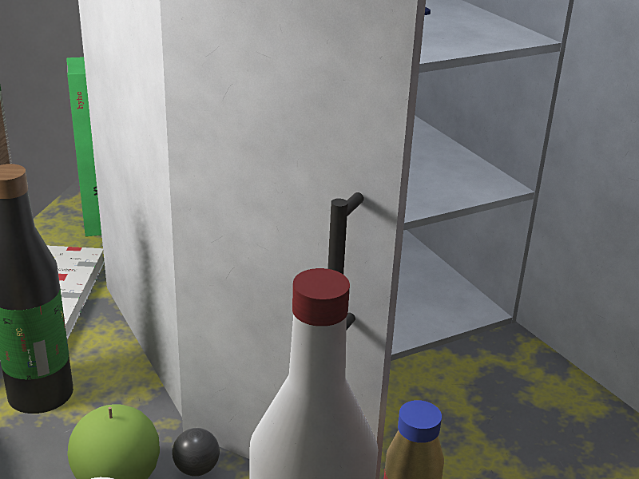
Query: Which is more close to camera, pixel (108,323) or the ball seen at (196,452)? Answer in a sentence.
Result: The ball seen at (196,452) is closest.
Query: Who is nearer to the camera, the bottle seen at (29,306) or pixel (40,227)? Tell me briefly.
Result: the bottle seen at (29,306)
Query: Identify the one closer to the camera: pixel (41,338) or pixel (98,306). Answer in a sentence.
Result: Pixel (41,338) is the nearer one.
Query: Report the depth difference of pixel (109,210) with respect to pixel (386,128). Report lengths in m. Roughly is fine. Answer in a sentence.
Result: It's 0.34 m farther away.
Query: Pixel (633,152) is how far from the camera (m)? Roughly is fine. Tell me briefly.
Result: About 0.77 m.
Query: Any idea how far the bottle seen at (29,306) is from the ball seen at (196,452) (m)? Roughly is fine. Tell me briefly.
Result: ~0.19 m
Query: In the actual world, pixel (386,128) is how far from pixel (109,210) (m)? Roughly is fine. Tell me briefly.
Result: Somewhere around 0.43 m.
